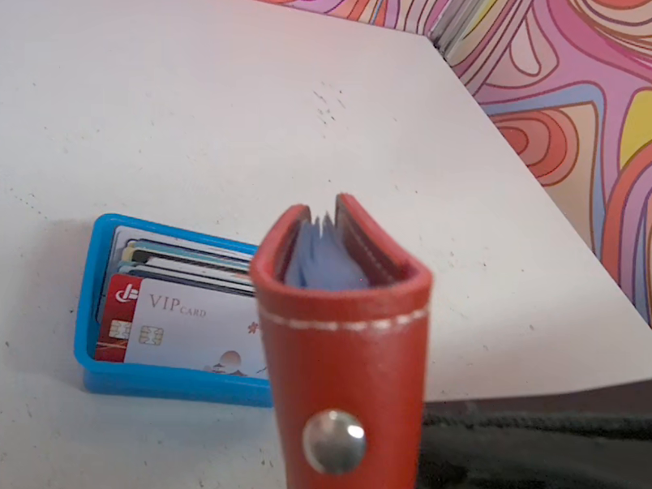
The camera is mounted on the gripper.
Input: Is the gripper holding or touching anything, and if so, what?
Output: No gripper fingers can be seen, so it isn't clear whether anything is being held.
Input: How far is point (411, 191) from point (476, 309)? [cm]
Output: 13.4cm
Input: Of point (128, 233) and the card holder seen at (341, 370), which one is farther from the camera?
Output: point (128, 233)
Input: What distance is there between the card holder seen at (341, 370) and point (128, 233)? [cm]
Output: 28.2cm
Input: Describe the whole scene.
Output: A red leather holder with pale stitching, a silver snap and clear plastic sleeves stands upright close to the camera. Behind it, a blue tray of cards rests on a white surface with small dark marks. Colorful swirling patterns fill the upper right, and something dark is at the lower right.
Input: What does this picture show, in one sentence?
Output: It shows a red leather card holder in front of a blue tray of cards on a white surface, with a colorful swirling pattern beyond.
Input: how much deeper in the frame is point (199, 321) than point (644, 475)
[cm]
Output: 21.8cm
